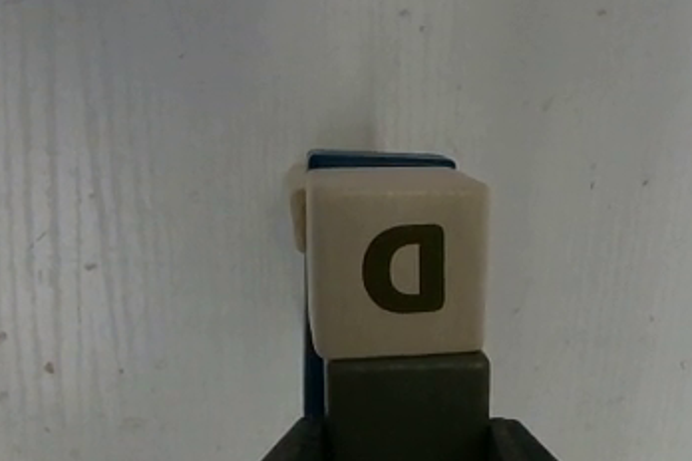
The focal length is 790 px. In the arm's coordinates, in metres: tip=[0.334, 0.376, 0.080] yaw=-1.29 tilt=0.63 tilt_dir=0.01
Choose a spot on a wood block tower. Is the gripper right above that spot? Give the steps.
Wood block tower: pixel (388, 267)
Spot straight below the gripper: (412, 416)
Error right in the picture ≈ -0.006 m
Error up in the picture ≈ 0.031 m
Picture right, in the arm's axes = (cos(yaw), sin(yaw)) = (cos(-1.29), sin(-1.29)) = (0.277, -0.961)
Picture up, in the arm's axes = (-sin(yaw), cos(yaw)) = (0.961, 0.277)
Move = error right × picture right + error up × picture up = -0.006 × (0.277, -0.961) + 0.031 × (0.961, 0.277) = (0.028, 0.014) m
New position = tip + move = (0.334, 0.376) + (0.028, 0.014) = (0.362, 0.390) m
Distance to move = √(0.028² + 0.014²) = 0.031 m
Lined up (within 0.02 m)? 0.031 ≥ 0.02, so no
